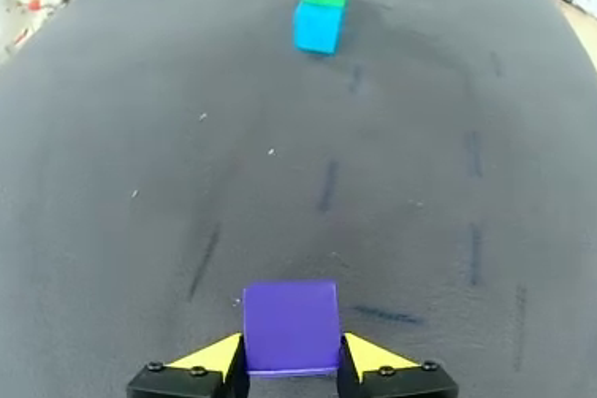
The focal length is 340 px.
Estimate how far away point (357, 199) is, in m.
0.17
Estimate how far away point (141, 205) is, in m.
0.16
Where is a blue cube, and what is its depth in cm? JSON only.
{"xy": [317, 22], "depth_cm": 20.7}
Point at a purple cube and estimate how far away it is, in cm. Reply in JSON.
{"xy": [288, 316], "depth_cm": 9.7}
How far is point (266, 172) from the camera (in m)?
0.17
